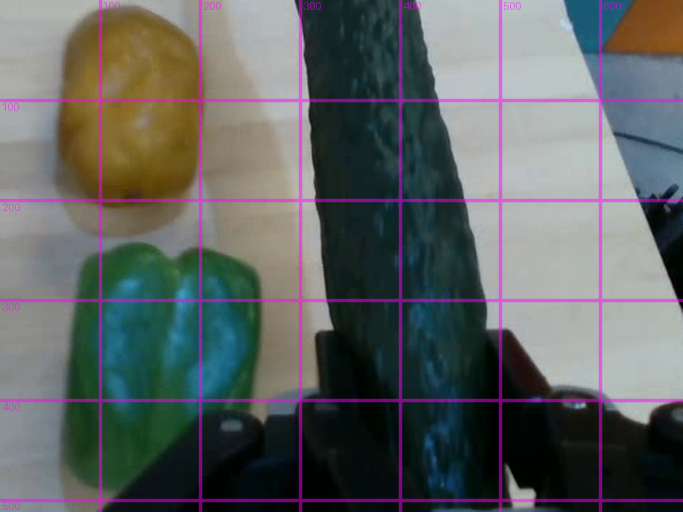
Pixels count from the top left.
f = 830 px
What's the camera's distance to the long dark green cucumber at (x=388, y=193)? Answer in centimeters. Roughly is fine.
17 centimeters
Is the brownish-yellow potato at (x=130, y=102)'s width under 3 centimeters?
no
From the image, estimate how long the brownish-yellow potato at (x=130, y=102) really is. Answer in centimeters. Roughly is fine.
8 centimeters
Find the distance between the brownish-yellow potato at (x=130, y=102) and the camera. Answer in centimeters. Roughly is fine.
32 centimeters
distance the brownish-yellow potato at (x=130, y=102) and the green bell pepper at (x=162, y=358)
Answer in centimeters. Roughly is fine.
11 centimeters
